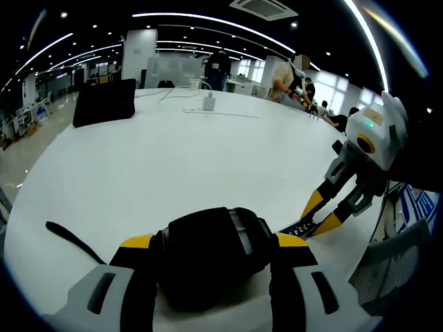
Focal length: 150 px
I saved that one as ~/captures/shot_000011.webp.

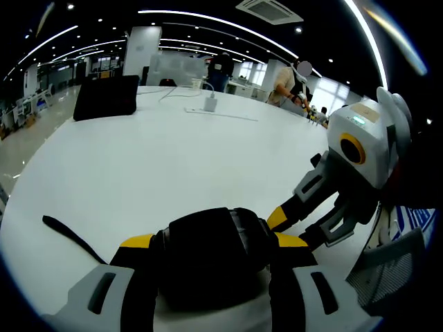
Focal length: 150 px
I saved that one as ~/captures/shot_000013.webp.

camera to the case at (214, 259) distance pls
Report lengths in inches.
Around 2.6 inches.
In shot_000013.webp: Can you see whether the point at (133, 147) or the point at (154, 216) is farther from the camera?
The point at (133, 147).
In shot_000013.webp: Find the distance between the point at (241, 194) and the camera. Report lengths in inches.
Around 8.9 inches.
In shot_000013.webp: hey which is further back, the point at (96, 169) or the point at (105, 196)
The point at (96, 169).
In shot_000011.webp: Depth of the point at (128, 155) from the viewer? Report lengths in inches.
Around 9.4 inches.
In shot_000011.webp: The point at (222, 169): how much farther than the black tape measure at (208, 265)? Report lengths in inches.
Around 7.8 inches.
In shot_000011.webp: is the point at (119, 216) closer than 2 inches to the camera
No.
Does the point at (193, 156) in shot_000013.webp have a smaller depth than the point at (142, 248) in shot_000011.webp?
No.
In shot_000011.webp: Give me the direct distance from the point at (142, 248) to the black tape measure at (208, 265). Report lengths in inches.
Around 1.8 inches.
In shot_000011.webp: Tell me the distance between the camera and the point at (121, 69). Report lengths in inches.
Around 128.0 inches.
